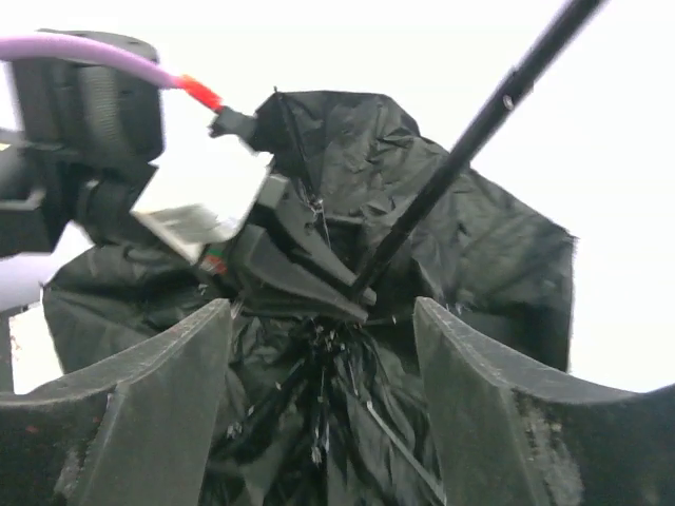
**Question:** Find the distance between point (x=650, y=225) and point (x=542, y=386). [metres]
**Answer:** 0.550 m

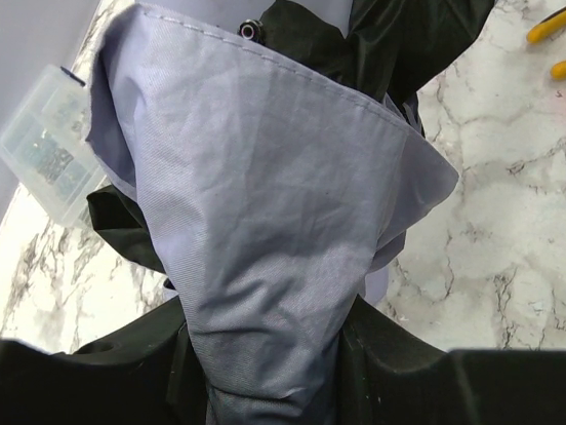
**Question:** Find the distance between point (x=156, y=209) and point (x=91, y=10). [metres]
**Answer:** 0.661 m

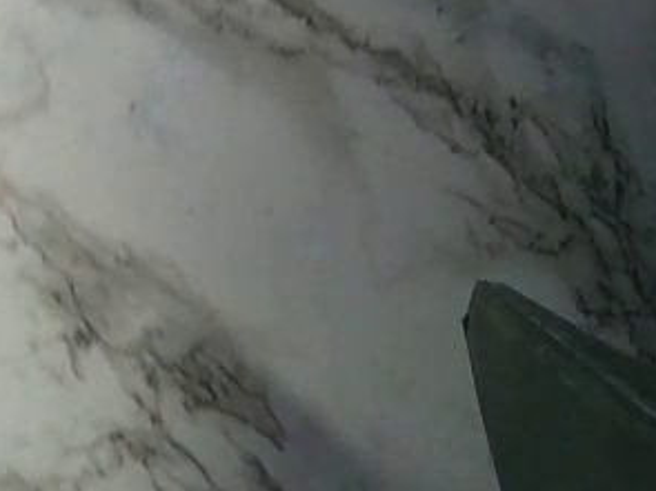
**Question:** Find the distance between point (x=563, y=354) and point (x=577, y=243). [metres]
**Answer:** 0.189 m

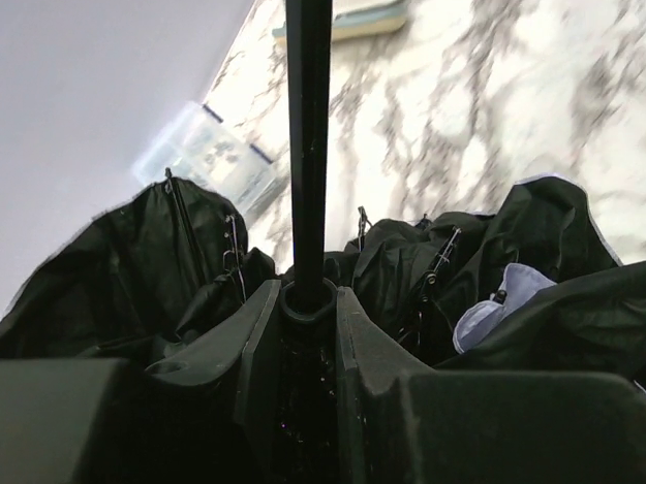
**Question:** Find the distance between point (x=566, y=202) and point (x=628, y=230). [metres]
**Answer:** 0.211 m

